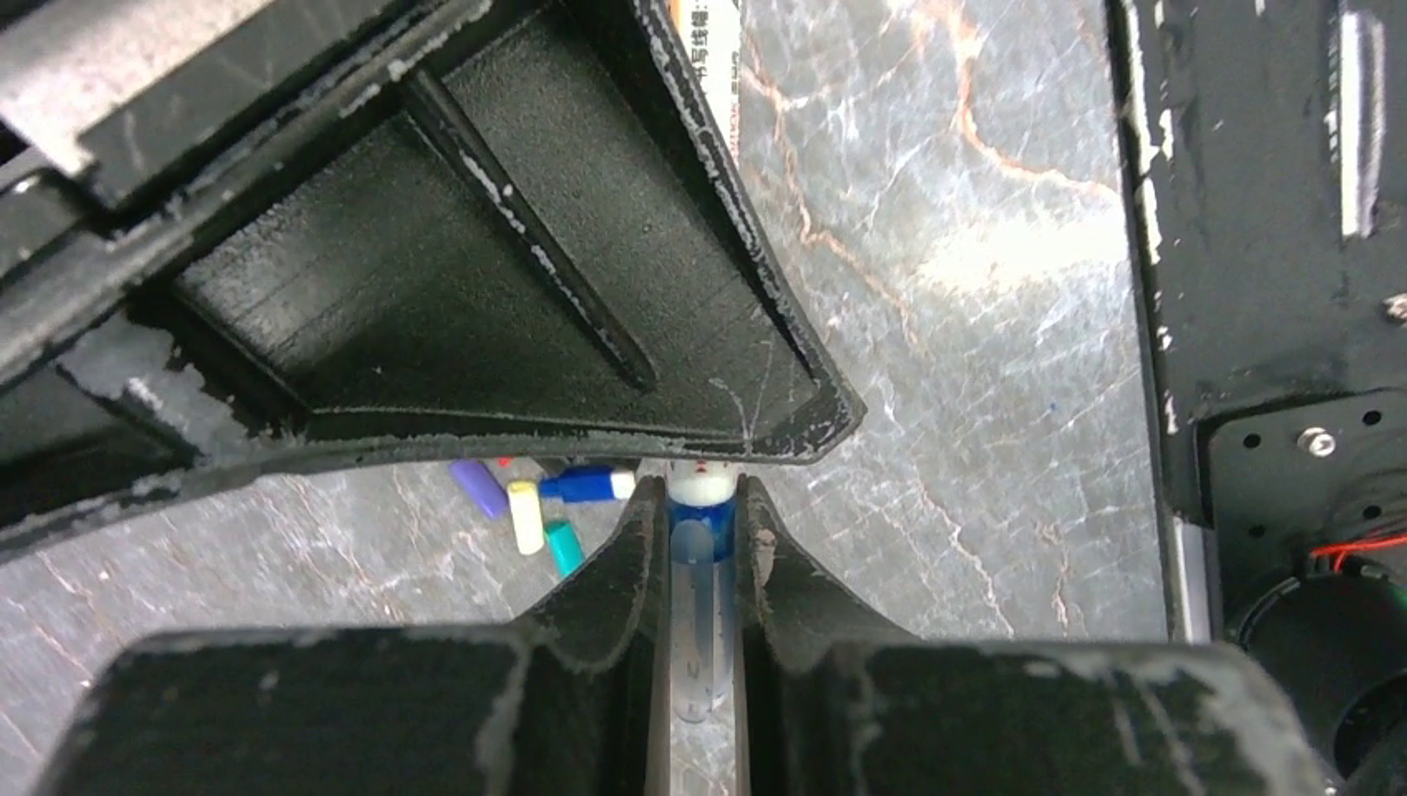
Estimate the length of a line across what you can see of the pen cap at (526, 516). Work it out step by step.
Physical span ≈ 3.4 cm
Opposite edges: (520, 480), (533, 553)
Apparent span = √((533 - 520)² + (553 - 480)²) = 74 px
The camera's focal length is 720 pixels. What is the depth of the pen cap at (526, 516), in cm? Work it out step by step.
Depth = focal length · physical span / apparent span = 720 · 3.4 / 74 = 33.1 cm
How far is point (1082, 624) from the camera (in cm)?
31.3
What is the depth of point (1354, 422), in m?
0.265
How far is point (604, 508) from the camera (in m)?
0.319
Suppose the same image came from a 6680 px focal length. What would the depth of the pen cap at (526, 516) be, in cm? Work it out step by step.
Depth = focal length · physical span / apparent span = 6680 · 3.4 / 74 = 306.9 cm
